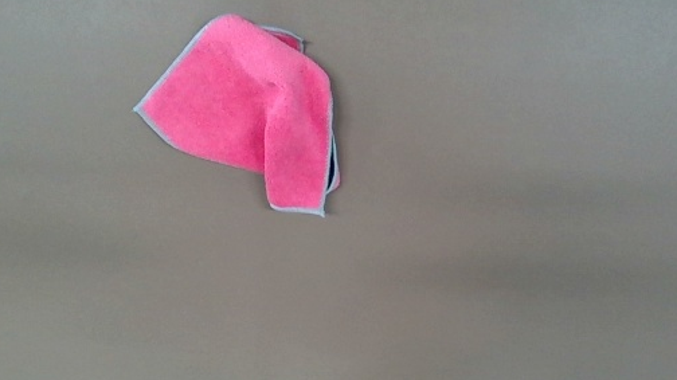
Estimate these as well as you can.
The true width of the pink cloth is 19cm.
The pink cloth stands 3cm high.
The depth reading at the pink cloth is 55cm.
